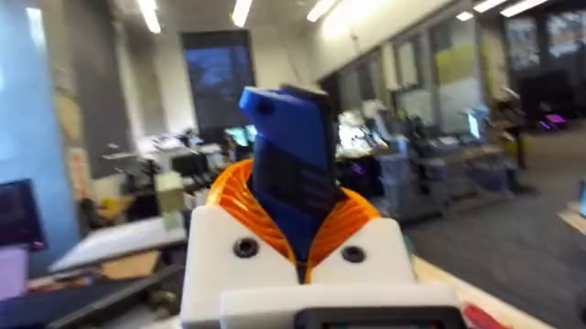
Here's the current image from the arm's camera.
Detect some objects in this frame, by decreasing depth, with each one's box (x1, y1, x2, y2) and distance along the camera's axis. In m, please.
1. black computer monitor: [198, 128, 225, 144]; 5.858 m
2. black computer monitor: [171, 154, 198, 177]; 4.677 m
3. black computer monitor: [467, 112, 482, 139]; 4.548 m
4. white table: [49, 218, 187, 272]; 2.313 m
5. black computer monitor: [0, 180, 46, 250]; 1.620 m

